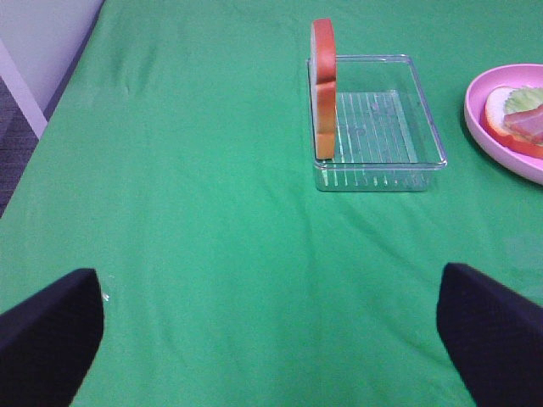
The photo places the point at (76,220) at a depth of 0.44 m.
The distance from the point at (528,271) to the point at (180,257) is 0.33 m.
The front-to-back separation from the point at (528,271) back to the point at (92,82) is 0.19 m.
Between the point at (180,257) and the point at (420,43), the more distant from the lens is the point at (420,43).
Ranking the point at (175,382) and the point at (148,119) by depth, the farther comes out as the point at (148,119).
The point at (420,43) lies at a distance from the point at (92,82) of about 0.49 m.
